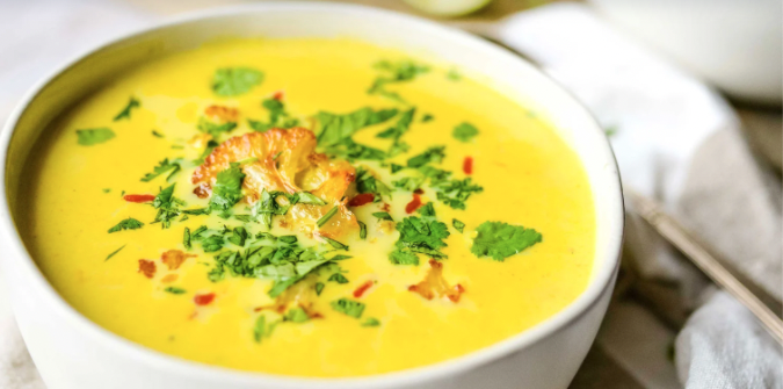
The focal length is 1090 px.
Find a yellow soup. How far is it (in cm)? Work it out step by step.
Location: (310, 207)
Endpoints: (31, 197), (593, 225)
Apparent size = √((593 - 31)² + (225 - 197)²) = 563 px
Real size ≈ 14.1 cm
Distance from the camera = focal length × real size / apparent size = 1090 × 14.1 / 563 = 27.3 cm
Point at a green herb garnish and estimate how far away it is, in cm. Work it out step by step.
Location: (502, 239)
Endpoints: (473, 243), (541, 236)
Apparent size = √((541 - 473)² + (243 - 236)²) = 68 px
Real size ≈ 1.7 cm
Distance from the camera = focal length × real size / apparent size = 1090 × 1.7 / 68 = 27.2 cm
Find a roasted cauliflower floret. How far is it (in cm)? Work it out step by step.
Location: (287, 177)
Endpoints: (215, 149), (355, 217)
Apparent size = √((355 - 215)² + (217 - 149)²) = 156 px
Real size ≈ 4.0 cm
Distance from the camera = focal length × real size / apparent size = 1090 × 4.0 / 156 = 27.9 cm
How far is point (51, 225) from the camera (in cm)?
26.5
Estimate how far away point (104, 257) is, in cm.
25.8
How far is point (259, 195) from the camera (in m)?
0.275
